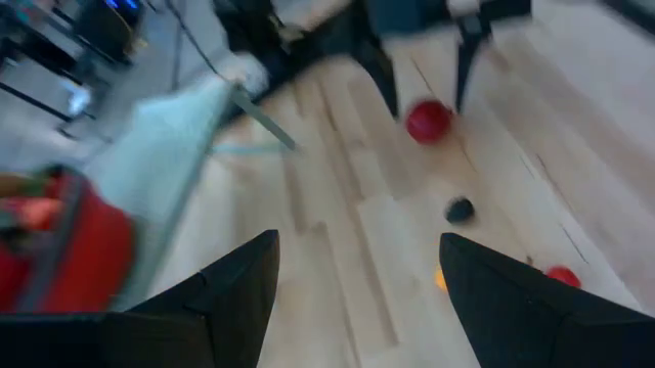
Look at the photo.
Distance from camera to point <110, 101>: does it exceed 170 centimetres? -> yes
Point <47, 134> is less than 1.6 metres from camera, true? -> no
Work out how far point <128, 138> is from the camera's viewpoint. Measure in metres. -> around 0.474 metres
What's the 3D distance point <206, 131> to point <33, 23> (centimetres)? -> around 451.9 centimetres
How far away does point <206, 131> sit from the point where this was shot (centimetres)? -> around 36.6 centimetres
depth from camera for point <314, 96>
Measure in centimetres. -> around 51.2 centimetres
